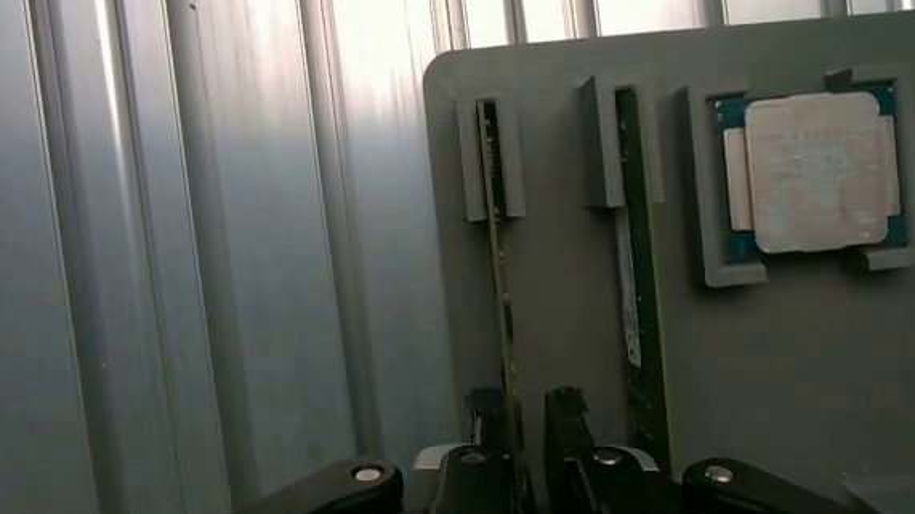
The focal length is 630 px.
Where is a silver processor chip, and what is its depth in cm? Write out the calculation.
Location: (819, 151)
Endpoints: (809, 95), (830, 249)
Size in pixels = sqrt((830 - 809)**2 + (249 - 95)**2) = 155 px
Actual size ~ 4.3 cm
Depth = focal length * actual size / size in pixels = 630 * 4.3 / 155 = 17.5 cm
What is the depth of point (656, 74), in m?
0.186
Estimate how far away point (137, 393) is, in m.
0.191
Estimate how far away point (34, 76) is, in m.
0.188
